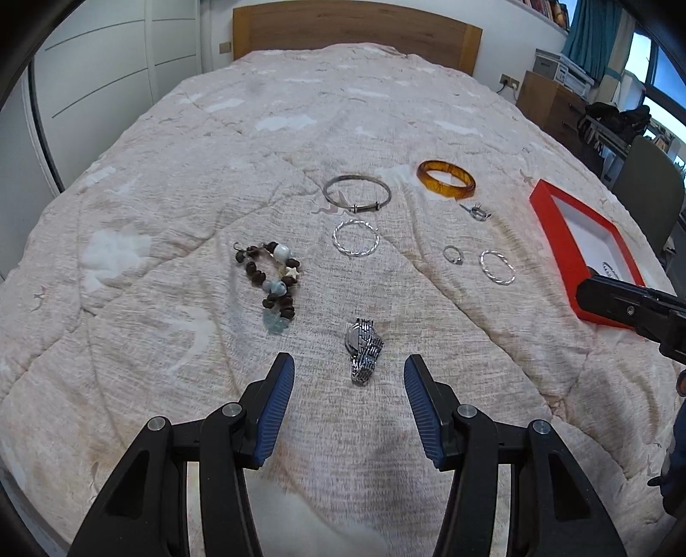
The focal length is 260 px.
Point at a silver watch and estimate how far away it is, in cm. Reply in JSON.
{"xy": [363, 355], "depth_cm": 16.7}
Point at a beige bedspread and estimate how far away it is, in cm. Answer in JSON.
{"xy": [171, 214], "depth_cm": 20.8}
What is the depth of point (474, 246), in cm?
22.6
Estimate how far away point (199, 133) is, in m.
0.343
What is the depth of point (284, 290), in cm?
18.0
